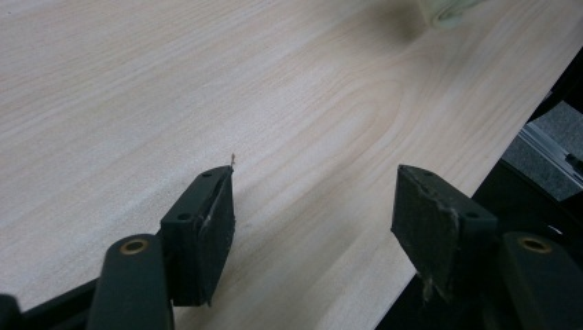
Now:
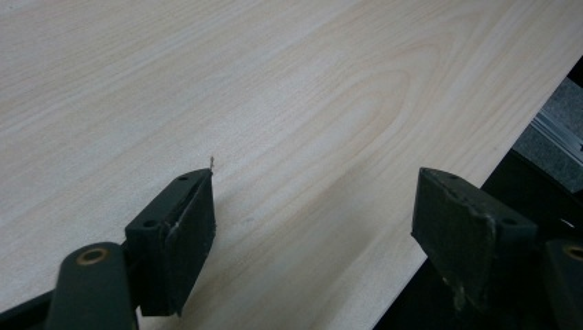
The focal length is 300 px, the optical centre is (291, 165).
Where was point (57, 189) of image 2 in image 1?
[53, 194]
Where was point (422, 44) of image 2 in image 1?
[415, 55]
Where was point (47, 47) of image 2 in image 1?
[45, 52]
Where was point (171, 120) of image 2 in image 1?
[169, 126]
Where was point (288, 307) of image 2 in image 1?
[286, 313]
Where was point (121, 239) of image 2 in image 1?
hidden
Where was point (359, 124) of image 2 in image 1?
[355, 132]
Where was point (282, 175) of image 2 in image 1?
[280, 181]
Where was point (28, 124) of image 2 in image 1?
[24, 128]
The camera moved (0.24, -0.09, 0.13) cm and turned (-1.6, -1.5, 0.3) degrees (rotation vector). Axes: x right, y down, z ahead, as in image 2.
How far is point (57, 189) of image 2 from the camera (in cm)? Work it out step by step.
Same point in image 1: (53, 194)
Lens distortion: small
With the camera's turn undone = (53, 194) rotated by (1.6, 1.5, -0.3) degrees = (66, 186)
Parallax in x = 66 - 57 = 9 px, too small to triangulate
Estimated depth ≈ 10.4 cm
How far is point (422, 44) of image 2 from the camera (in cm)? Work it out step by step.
Same point in image 1: (415, 55)
Lens distortion: small
With the camera's turn undone = (415, 55) rotated by (1.6, 1.5, -0.3) degrees = (425, 43)
Parallax in x = 425 - 422 = 3 px, too small to triangulate
Estimated depth ≈ 16.3 cm
